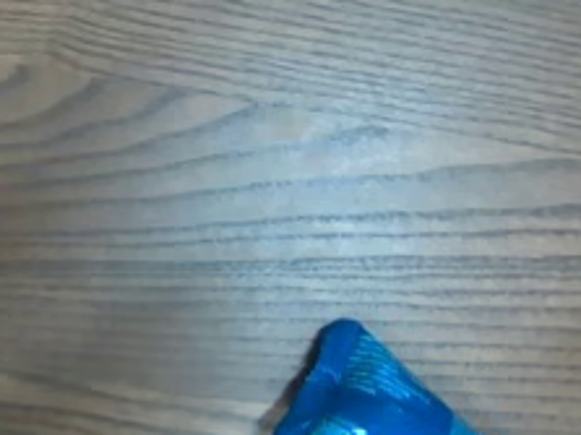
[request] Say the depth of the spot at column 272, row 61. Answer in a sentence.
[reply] Measured from the camera, the spot at column 272, row 61 is 348 mm away.
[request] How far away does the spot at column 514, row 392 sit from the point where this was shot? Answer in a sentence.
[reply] From where the picture was taken, the spot at column 514, row 392 is about 361 mm away.
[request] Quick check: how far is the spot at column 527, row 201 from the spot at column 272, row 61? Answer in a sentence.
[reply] In the real scene, the spot at column 527, row 201 and the spot at column 272, row 61 are separated by 121 mm, point to point.
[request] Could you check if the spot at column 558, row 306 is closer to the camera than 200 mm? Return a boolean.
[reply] false
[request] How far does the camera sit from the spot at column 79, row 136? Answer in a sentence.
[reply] From where the picture was taken, the spot at column 79, row 136 is about 333 mm away.
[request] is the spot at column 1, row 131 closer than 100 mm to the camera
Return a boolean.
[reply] false
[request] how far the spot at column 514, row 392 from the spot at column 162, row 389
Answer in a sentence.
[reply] Between the spot at column 514, row 392 and the spot at column 162, row 389, the distance is 144 mm.
